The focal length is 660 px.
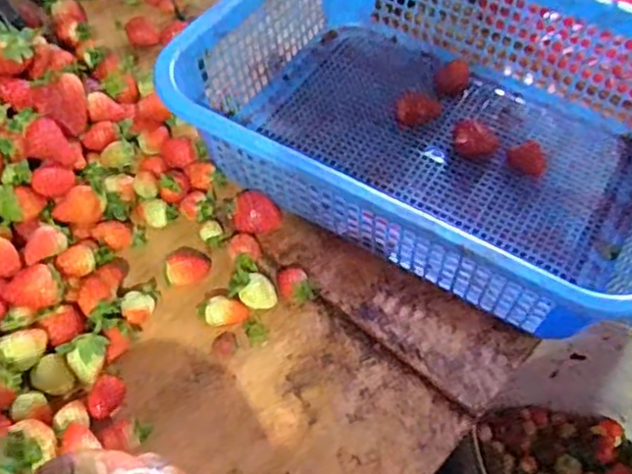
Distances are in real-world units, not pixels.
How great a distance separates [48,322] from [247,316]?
0.136 m

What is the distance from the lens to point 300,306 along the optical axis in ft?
1.601

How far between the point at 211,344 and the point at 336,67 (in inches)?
11.98

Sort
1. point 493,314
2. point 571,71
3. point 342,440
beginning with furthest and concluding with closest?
point 571,71 > point 493,314 > point 342,440

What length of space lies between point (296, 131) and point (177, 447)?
0.932 feet

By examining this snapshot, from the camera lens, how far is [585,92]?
601mm

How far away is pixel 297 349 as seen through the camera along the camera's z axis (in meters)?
0.467

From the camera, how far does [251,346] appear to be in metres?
0.467

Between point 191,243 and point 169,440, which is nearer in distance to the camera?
point 169,440

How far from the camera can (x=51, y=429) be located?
40.9 cm

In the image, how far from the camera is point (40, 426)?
402 millimetres

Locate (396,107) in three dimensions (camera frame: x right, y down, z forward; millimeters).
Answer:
(71, -113, 592)

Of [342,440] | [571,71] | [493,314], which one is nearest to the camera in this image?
[342,440]

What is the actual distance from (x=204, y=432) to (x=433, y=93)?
13.92 inches

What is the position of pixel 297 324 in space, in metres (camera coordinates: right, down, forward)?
(-0.014, 0.065, 0.478)

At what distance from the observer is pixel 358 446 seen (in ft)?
1.396

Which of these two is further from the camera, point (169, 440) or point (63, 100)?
point (63, 100)

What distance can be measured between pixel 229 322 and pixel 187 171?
0.462 feet

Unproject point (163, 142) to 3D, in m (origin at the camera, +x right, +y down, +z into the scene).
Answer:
(-0.125, -0.075, 0.544)

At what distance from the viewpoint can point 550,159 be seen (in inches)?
22.49

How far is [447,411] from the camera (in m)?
0.442

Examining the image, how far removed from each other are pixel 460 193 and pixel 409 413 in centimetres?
19.2

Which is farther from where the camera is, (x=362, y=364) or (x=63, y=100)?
(x=63, y=100)
